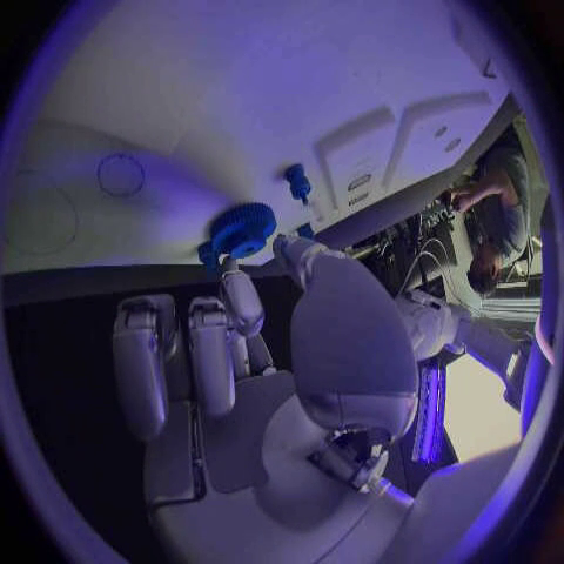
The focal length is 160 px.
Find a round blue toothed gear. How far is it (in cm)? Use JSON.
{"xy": [241, 232], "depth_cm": 12.4}
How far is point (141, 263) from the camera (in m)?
0.116
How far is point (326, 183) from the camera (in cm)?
12.5
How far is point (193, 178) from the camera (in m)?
0.071
